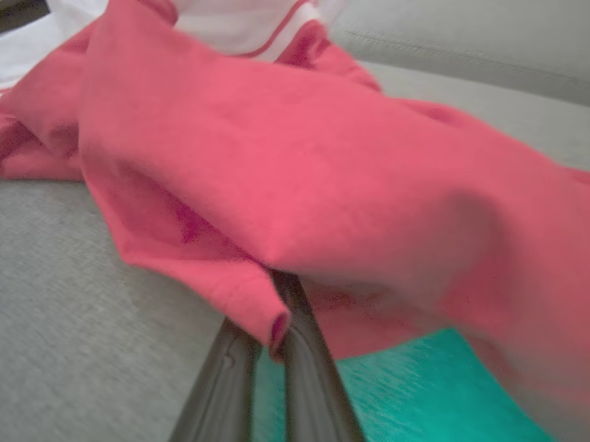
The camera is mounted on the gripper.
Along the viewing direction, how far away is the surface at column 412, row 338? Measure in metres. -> 0.096
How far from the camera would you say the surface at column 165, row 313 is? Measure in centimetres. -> 9.9
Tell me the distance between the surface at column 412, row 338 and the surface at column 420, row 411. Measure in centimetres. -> 2.1
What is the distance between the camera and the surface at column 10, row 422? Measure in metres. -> 0.078
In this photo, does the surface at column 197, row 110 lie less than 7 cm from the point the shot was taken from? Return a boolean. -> False
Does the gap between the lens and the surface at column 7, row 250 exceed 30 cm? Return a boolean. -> False
